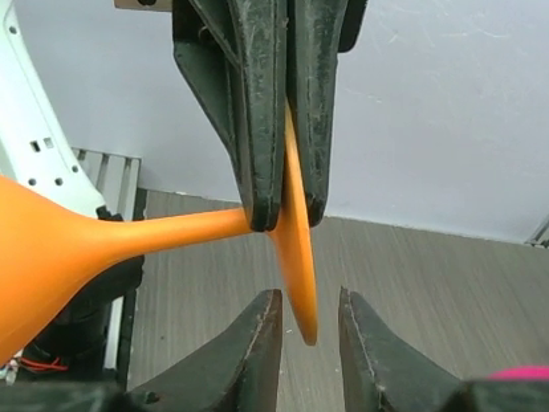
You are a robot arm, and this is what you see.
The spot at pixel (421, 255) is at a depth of 0.76m.
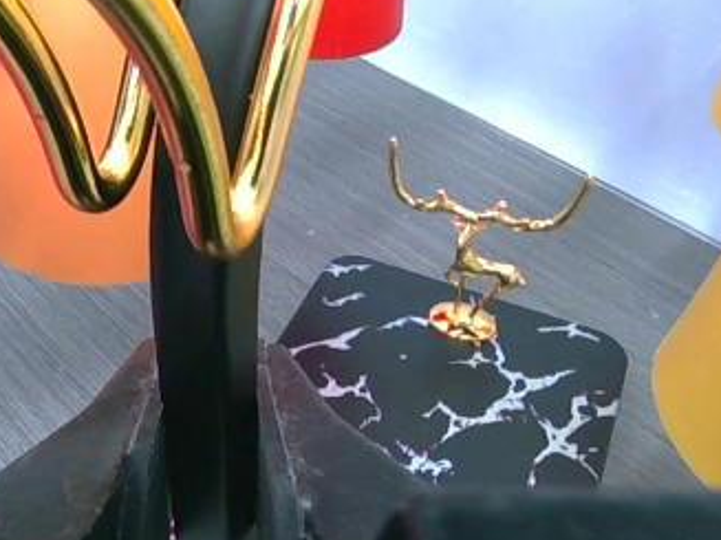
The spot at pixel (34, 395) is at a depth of 0.37m.
